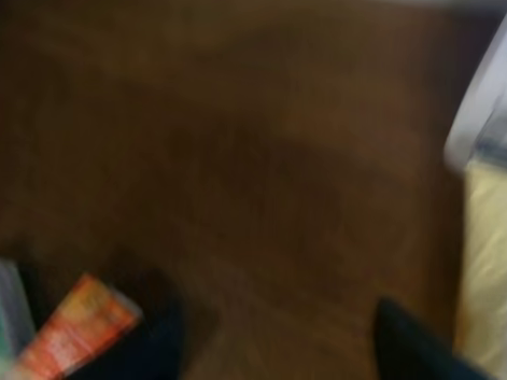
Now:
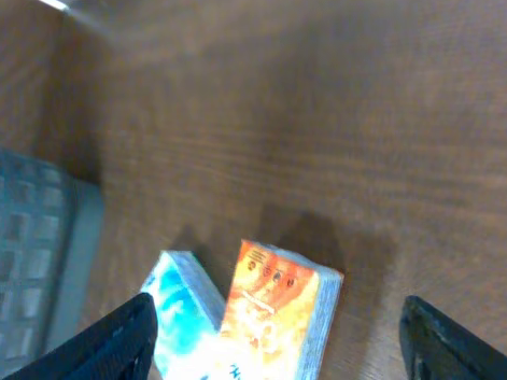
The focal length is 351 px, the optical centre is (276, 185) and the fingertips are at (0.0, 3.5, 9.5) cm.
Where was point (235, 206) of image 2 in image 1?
[87, 236]
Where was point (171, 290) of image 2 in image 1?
out of view
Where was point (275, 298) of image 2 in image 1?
[98, 340]
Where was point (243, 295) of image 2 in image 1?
[65, 327]
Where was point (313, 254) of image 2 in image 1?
[149, 307]
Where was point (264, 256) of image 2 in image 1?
[102, 296]
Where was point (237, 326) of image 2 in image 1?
[43, 357]
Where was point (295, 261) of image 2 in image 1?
[131, 310]
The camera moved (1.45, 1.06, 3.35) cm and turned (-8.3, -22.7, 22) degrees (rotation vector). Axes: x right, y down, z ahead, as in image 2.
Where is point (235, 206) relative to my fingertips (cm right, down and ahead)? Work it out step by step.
Match in image 1: (87, 236)
Lens distortion: small
Corrected for the turn = (87, 236) rotated by (8.3, 22.7, -22) degrees = (259, 217)
Shift in x = 259 - 235 = 24 px
Pixels from centre = 259 - 276 = -17 px
Depth = (focal length · move right - pixels from centre · move ahead) / shift = (351 · 1.45 - (-17) · 3.35) / 24 = (508.95 - (-56.95)) / 24 = 565.9 / 24 = 23.6 cm
Right of the camera = (x - centre x) · depth / focal length = (235 - 276) · 23.6 / 351 = -2.8 cm
Down from the camera = (y - centre y) · depth / focal length = (206 - 185) · 23.6 / 351 = 1.4 cm
Offset = (right, down, depth) - fingertips = (-2.8, 1.4, 23.6) - (0.0, 3.5, 9.5) = (-2.8, -2.1, 14.1) cm
If I closed now, would that point be between the fingertips? no
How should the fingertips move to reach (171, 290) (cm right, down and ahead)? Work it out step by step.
Match in image 1: out of view, so can't triangulate
Depth by eye ≈ 21.3 cm
Right of the camera = (x - centre x) · depth / focal length = (171 - 276) · 21.3 / 351 = -6.4 cm
Down from the camera = (y - centre y) · depth / focal length = (290 - 185) · 21.3 / 351 = 6.4 cm
Offset = (right, down, depth) - fingertips = (-6.4, 6.4, 21.3) - (0.0, 3.5, 9.5) = (-6.4, 2.9, 11.8) cm
If I closed now, would that point be between the fingertips? no
